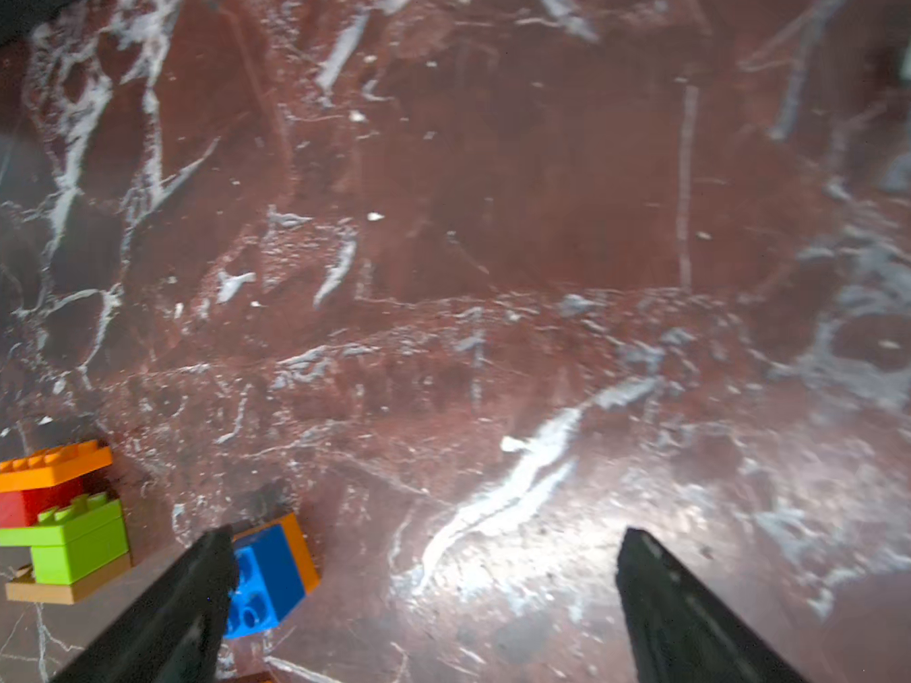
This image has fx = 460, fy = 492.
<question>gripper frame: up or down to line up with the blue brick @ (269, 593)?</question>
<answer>Down.</answer>
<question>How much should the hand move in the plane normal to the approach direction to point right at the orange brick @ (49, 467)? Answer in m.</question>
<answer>0.200 m to the left, 0.098 m down.</answer>
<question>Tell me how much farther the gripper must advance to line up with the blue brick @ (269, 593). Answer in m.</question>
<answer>0.053 m.</answer>
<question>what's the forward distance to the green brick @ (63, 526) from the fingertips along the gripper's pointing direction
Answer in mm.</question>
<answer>98 mm.</answer>
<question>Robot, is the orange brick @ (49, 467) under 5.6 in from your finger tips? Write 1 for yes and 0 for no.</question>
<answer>0</answer>
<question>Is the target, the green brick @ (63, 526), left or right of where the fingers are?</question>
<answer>Left.</answer>
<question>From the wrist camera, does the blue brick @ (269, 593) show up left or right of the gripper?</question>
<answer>Left.</answer>
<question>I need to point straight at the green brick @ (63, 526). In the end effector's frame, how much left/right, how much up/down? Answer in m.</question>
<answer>0.190 m to the left, 0.121 m down.</answer>
